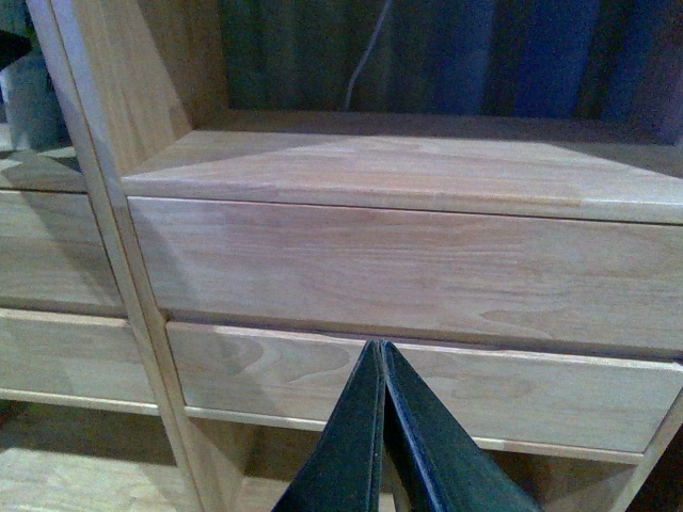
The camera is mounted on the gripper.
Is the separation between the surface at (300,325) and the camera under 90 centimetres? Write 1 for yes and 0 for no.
1

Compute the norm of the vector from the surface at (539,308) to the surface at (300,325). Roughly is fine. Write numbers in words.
Twenty-four centimetres

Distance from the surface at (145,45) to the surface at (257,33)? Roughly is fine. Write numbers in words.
Thirty-two centimetres

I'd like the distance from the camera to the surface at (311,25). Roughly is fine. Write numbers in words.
Sixty-seven centimetres

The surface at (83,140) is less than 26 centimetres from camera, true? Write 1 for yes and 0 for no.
0

